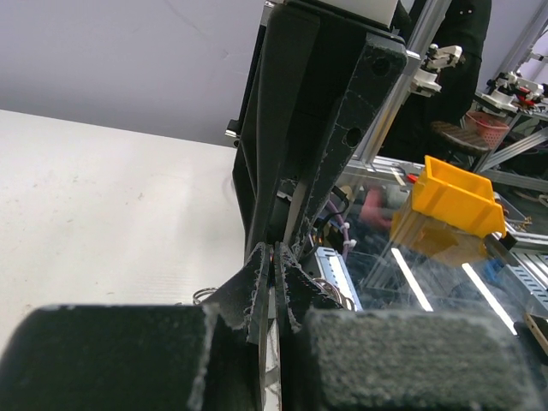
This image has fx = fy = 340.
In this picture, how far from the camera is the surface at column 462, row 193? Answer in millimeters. 614 millimeters
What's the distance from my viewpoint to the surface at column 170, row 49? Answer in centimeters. 61.1 centimeters
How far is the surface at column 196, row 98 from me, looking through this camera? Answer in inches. 26.4 inches
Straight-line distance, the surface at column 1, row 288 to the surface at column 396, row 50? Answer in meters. 0.394 meters
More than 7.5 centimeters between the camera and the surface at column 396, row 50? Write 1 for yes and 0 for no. 1
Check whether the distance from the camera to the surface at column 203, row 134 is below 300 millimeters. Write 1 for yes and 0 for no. 0
